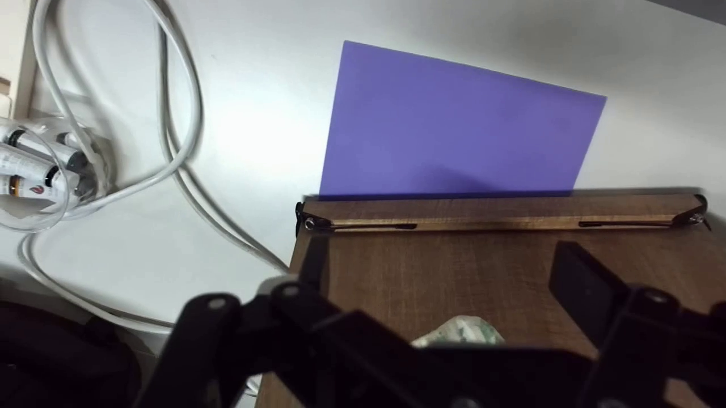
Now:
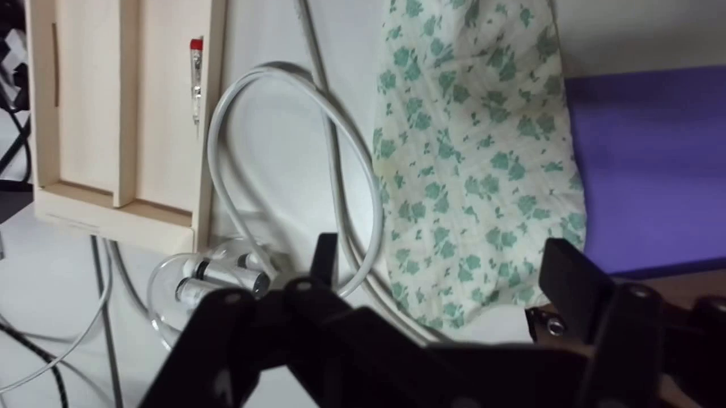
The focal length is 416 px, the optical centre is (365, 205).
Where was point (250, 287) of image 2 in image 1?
[65, 160]
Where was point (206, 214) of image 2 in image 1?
[28, 87]
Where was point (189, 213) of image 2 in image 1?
[7, 81]
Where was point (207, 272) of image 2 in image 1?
[21, 140]
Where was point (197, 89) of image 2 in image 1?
out of view
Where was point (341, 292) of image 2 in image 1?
[151, 179]
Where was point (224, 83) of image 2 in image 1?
out of view
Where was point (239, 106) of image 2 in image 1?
out of view
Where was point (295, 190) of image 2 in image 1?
[123, 83]
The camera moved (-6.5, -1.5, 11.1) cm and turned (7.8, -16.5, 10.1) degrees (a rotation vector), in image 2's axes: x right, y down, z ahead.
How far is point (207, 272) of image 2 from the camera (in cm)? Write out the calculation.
In image 1: (21, 140)
Lens distortion: small
With the camera's turn undone = (21, 140) rotated by (-7.8, 16.5, -10.1) degrees = (188, 245)
Parallax in y = 245 − 272 = -27 px
Pixels from centre = 245 − 205 = 40 px
Depth = (focal length × move down − pixels from centre × move ahead) / parallax = (416 × (-1.5) − 40 × 11.1) / (-27) = (-624 − 444) / (-27) = -1068 / (-27) = 39.6 cm
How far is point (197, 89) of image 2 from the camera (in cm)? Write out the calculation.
In image 1: out of view, so can't triangulate
Depth ≈ 37.9 cm
